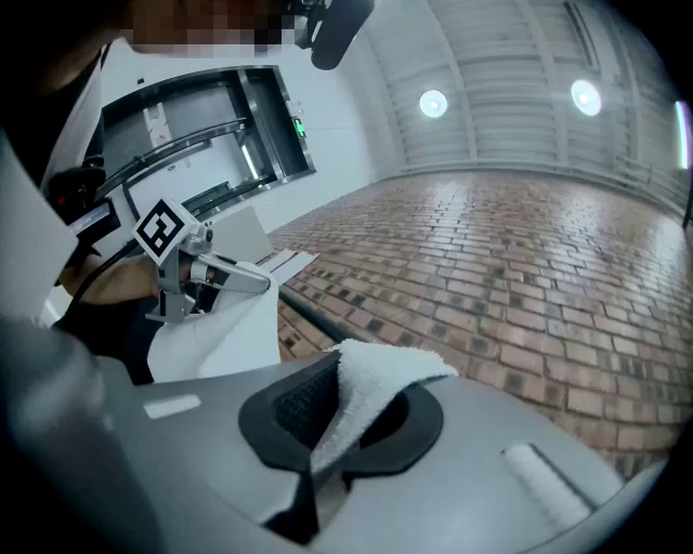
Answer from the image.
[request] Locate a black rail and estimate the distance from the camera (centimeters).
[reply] (313, 317), 54.2 cm
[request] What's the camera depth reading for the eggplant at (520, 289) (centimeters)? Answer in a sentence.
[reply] The camera can't see the eggplant from here.
